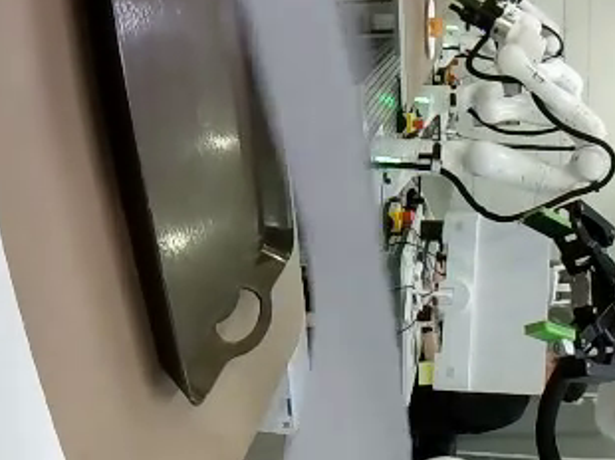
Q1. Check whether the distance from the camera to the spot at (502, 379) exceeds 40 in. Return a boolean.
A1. true

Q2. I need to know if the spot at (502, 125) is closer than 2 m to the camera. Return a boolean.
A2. false

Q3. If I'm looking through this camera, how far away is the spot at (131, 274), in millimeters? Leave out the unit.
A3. 502

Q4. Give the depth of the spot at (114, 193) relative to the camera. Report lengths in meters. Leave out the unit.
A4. 0.475

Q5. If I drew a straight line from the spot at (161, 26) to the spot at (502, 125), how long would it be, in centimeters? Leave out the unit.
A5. 249.5

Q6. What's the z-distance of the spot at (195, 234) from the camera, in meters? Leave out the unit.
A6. 0.591

